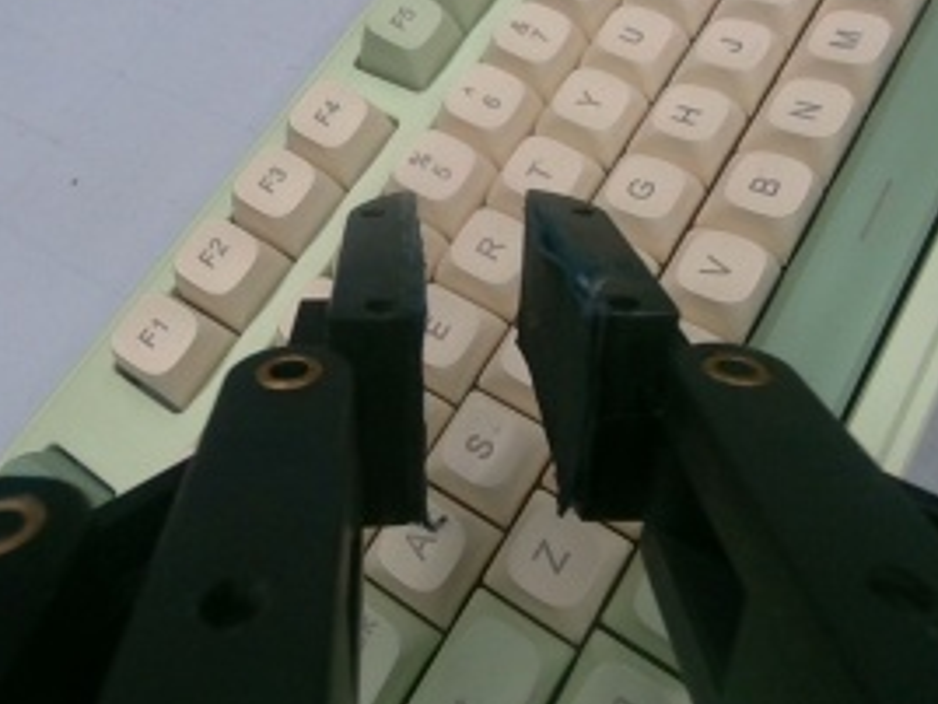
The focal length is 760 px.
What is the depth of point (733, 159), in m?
0.145
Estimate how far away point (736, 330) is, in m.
0.128
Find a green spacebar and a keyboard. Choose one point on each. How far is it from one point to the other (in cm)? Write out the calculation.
Green spacebar: pixel (834, 299), depth ≈ 12.5 cm
Keyboard: pixel (761, 64), depth ≈ 14.9 cm
Difference across the image ≈ 4.6 cm
Depth difference = 14.9 − 12.5 = 2.4 cm
Straight-line distance = √(difference across the image² + depth difference²) = √(4.6² + 2.4²) = 5.2 cm
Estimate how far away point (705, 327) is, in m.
0.128
